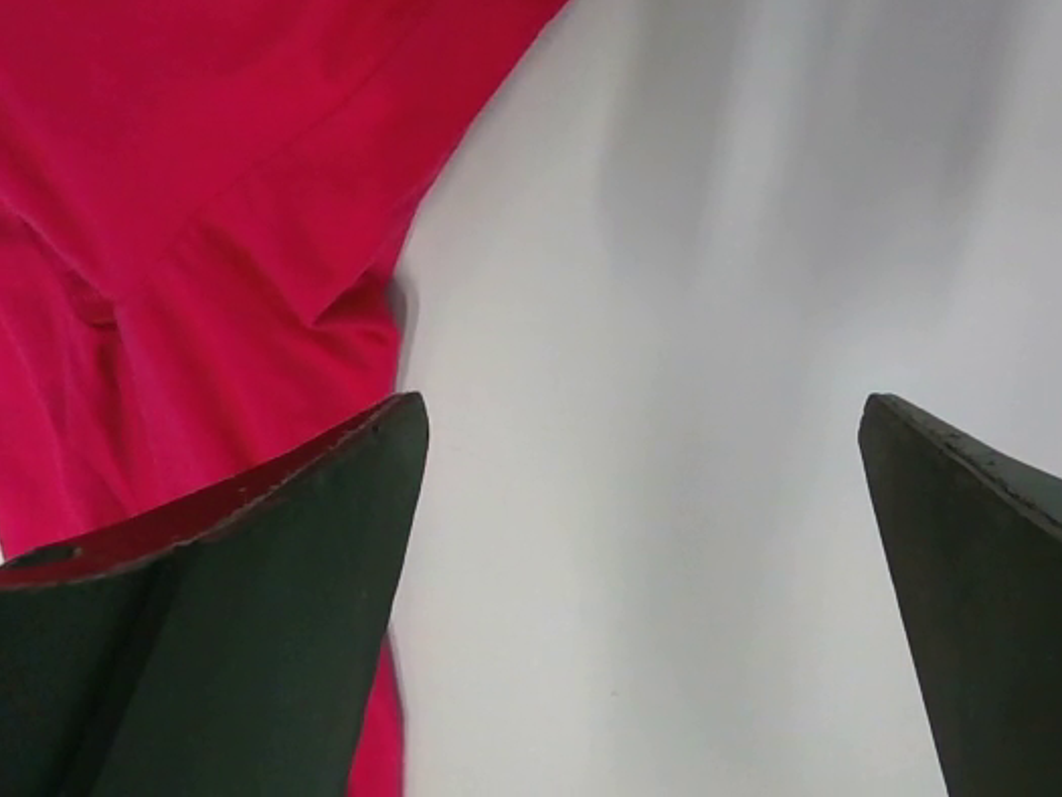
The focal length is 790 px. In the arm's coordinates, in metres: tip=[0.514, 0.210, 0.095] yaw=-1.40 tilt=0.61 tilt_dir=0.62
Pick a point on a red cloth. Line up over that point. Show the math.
Red cloth: pixel (259, 23)
Where the gripper would land: (726, 287)
Error right in the picture ≈ -0.128 m
Error up in the picture ≈ 0.070 m
Picture right, in the arm's axes = (cos(yaw), sin(yaw)) = (cos(-1.40), sin(-1.40)) = (0.170, -0.985)
Picture up, in the arm's axes = (-sin(yaw), cos(yaw)) = (0.985, 0.170)
Move = error right × picture right + error up × picture up = -0.128 × (0.170, -0.985) + 0.070 × (0.985, 0.170) = (0.047, 0.138) m
Target = tip + move = (0.514, 0.210) + (0.047, 0.138) = (0.561, 0.348) m
Distance to move = √(0.047² + 0.138²) = 0.146 m
Lined up already (within 0.02 m)? 0.146 ≥ 0.02, so no
